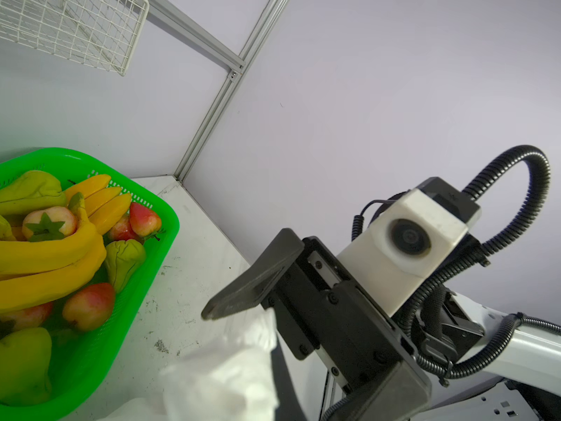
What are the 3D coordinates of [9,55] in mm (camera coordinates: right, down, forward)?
(-383, -205, 302)

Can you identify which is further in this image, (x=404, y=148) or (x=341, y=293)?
(x=404, y=148)

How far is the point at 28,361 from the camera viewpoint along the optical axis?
234mm

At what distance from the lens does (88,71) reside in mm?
392

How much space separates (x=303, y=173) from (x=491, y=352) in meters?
0.530

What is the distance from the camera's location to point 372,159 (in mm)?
625

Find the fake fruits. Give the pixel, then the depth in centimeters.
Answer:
[24,255], 25.6 centimeters

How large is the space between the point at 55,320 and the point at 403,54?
2.628 feet

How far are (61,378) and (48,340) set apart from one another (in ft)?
0.172

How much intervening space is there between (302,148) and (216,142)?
0.287 metres

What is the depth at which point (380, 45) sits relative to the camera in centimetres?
57.2

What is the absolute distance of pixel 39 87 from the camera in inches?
13.87

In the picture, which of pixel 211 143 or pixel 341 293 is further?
pixel 211 143

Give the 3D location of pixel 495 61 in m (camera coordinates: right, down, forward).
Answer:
(0.437, -0.285, 0.515)

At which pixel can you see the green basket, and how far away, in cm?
(166, 233), 46.9 cm

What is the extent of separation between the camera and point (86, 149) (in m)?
0.488

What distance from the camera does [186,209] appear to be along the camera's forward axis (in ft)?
2.289

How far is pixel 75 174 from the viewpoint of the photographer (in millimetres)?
431

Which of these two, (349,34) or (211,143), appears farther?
(211,143)
